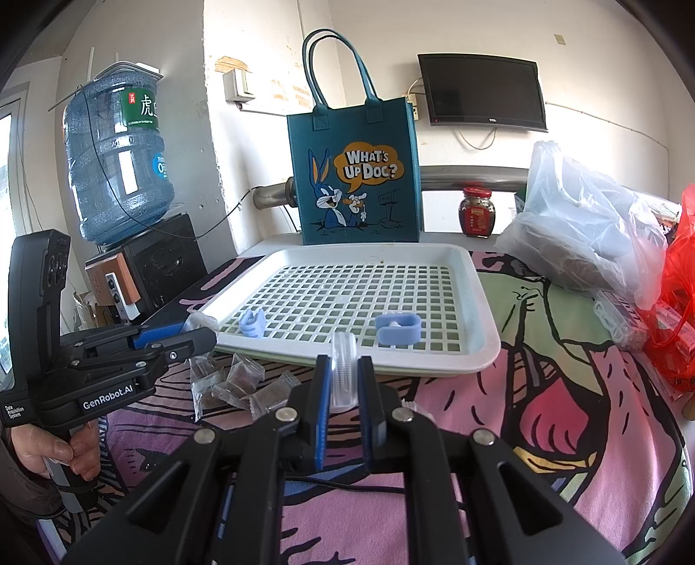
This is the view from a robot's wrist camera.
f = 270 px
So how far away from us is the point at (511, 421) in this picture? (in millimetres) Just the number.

149

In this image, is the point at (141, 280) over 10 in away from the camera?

yes

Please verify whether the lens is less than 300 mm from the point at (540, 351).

yes

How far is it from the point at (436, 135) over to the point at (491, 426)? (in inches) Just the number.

63.5

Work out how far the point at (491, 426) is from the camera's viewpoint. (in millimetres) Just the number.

151

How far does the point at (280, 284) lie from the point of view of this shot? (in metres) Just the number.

0.386

